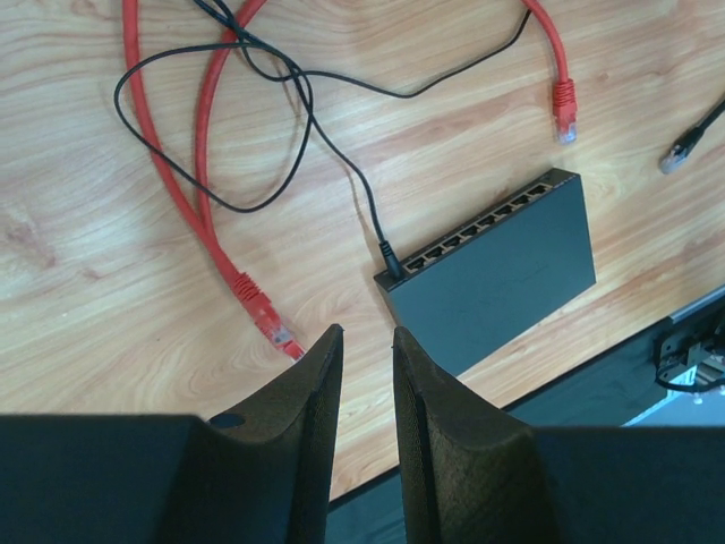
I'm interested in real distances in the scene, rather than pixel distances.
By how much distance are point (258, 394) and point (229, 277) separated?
0.592 ft

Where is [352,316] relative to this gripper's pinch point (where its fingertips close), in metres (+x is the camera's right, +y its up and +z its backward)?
(-0.011, -0.008, -0.159)

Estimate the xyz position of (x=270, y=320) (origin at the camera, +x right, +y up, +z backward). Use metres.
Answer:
(-0.062, -0.028, -0.275)

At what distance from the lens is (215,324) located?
272 millimetres

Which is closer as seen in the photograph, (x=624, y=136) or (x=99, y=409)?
(x=99, y=409)

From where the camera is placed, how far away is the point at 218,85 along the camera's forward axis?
222mm

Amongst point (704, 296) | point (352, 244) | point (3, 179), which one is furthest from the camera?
point (704, 296)

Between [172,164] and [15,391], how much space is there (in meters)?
0.155

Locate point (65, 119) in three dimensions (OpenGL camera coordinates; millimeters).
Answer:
(-142, 72, -203)

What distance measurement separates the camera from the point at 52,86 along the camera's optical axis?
7.76 inches

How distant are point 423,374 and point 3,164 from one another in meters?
0.219

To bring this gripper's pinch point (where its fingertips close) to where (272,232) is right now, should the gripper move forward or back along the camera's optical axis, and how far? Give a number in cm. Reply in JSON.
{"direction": "forward", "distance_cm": 11.3}

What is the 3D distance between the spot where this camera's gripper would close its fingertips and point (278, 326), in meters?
0.140

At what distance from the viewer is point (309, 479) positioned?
0.224 ft

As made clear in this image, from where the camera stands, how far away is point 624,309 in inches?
16.75

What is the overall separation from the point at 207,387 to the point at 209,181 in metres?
0.134

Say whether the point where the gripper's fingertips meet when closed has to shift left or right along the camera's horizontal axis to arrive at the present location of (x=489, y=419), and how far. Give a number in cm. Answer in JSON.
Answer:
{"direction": "right", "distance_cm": 2.2}

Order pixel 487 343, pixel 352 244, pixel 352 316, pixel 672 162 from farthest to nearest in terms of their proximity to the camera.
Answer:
pixel 672 162
pixel 487 343
pixel 352 316
pixel 352 244

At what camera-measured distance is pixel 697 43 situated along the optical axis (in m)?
0.328

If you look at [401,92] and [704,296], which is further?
[704,296]

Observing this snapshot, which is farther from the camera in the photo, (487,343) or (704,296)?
(704,296)

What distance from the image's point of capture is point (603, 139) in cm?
33.0

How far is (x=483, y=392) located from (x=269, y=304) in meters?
0.219

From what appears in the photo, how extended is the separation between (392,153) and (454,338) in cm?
13.7

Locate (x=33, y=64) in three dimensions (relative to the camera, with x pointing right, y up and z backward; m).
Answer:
(-0.148, 0.093, -0.192)

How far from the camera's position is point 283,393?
0.089 metres

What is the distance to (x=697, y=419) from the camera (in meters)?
0.566
